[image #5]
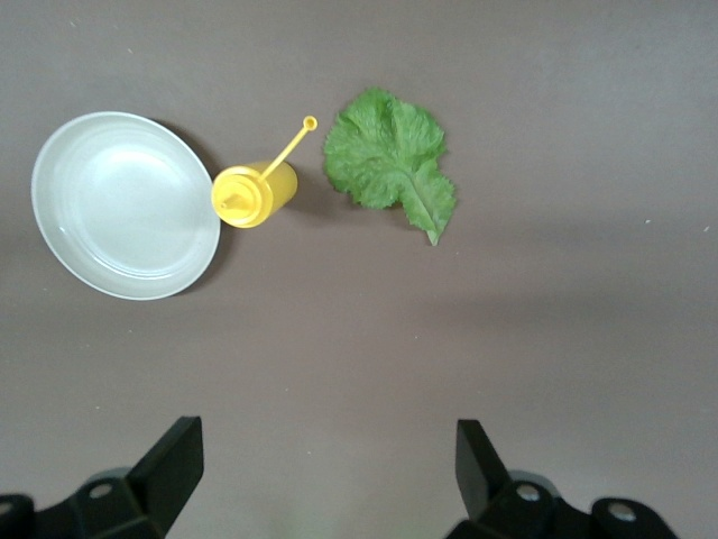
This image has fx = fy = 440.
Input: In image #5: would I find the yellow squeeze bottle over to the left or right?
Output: left
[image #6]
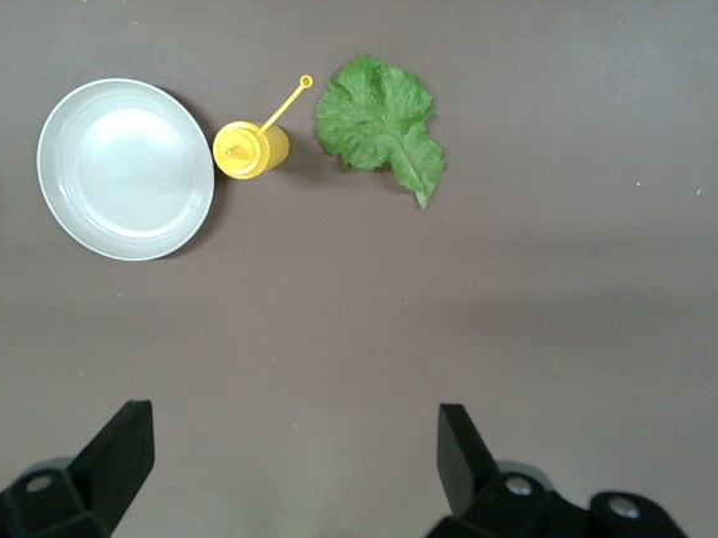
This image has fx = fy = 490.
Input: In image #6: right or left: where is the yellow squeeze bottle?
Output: left
